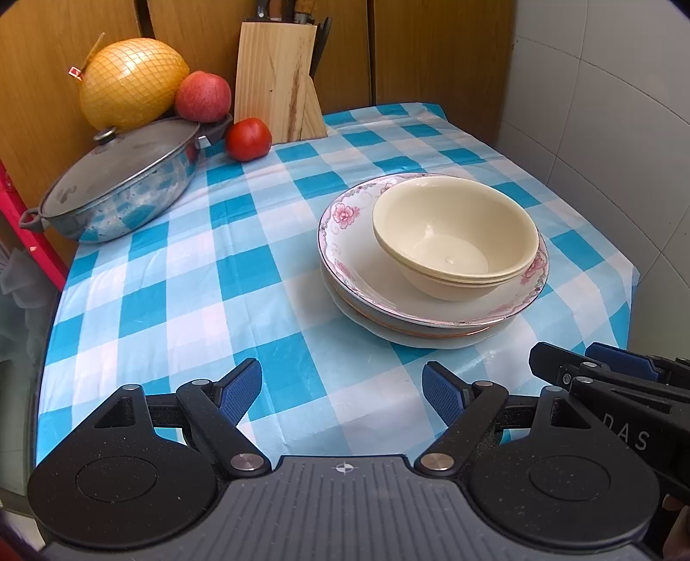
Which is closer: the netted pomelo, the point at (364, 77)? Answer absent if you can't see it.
The nearer one is the netted pomelo.
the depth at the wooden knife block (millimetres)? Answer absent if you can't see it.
403 mm, roughly.
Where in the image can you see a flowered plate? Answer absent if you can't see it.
(345, 242)
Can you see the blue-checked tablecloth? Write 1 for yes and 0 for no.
1
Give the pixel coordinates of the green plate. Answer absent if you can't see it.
absent
